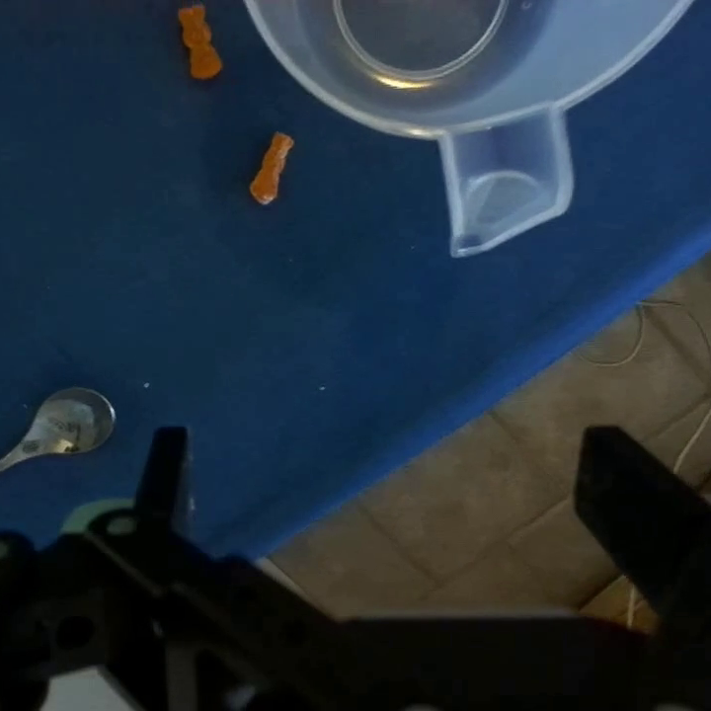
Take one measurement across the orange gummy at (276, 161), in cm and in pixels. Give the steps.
True span: about 3.2 cm
Opposite edges: (257, 202), (288, 137)
Apparent span = sqrt((288 - 257)^2 + (202 - 137)^2) = 72 px
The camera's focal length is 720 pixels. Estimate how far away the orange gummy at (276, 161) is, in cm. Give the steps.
Distance from the camera = focal length * true span / apparent span = 720 * 3.2 / 72 = 32.0 cm
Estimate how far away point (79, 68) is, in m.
0.32
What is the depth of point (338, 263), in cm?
34.2
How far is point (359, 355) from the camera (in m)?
0.36
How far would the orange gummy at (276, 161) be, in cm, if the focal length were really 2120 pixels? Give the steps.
Distance from the camera = focal length * true span / apparent span = 2120 * 3.2 / 72 = 94.2 cm
